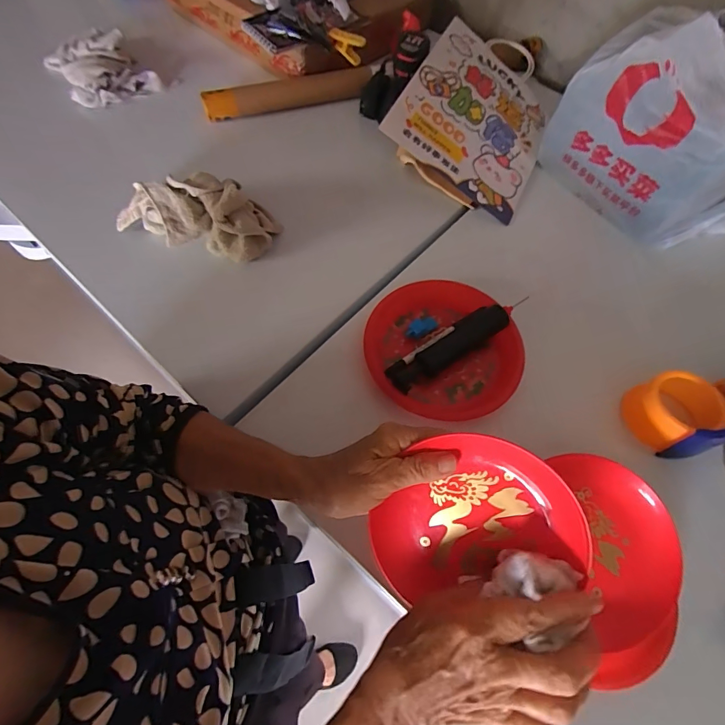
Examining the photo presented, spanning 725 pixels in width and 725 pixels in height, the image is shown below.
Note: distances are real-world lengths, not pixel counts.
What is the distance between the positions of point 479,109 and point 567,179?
0.16m

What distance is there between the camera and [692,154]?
1.359ft

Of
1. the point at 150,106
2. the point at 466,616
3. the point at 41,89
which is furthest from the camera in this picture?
the point at 41,89

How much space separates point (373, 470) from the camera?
281mm

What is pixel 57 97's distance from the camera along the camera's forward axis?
0.71m

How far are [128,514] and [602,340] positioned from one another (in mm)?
597

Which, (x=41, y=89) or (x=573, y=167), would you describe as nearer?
(x=573, y=167)

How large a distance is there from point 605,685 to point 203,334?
471 mm

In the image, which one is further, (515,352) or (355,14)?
(355,14)

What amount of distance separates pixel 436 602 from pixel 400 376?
0.21 metres

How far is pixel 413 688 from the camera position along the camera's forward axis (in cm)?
24.3

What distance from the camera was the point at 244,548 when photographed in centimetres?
39.0

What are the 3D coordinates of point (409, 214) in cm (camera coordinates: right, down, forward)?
(6.3, -19.9, 53.9)

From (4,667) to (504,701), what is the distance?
0.26 m

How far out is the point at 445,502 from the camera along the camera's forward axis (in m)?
0.30

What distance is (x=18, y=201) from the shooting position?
55.9cm

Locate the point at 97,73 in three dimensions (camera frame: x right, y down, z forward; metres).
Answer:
(-0.392, -0.427, 0.594)

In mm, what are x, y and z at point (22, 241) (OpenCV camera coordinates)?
(-476, -170, 563)

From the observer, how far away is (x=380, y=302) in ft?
1.47

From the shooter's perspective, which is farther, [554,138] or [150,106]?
[150,106]

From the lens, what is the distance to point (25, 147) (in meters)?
0.66

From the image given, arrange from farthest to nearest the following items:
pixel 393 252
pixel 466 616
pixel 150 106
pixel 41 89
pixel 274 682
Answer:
1. pixel 41 89
2. pixel 150 106
3. pixel 393 252
4. pixel 274 682
5. pixel 466 616

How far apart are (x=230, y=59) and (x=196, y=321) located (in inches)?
20.60
